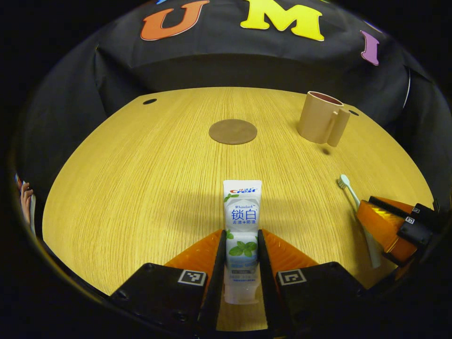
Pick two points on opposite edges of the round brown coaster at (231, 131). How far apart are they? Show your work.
Actual size ~ 9.0 cm
Edge pixels: (208, 131), (256, 131)
Size in the image = 256 - 208 = 48 px
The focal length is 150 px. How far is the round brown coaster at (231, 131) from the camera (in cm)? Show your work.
Depth = focal length * actual size / size in the image = 150 * 9.0 / 48 = 28.1 cm
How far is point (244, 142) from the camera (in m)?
0.25
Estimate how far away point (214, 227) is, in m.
0.15
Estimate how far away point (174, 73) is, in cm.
41.1
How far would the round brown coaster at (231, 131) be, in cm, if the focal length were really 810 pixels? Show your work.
Depth = focal length * actual size / size in the image = 810 * 9.0 / 48 = 151.9 cm
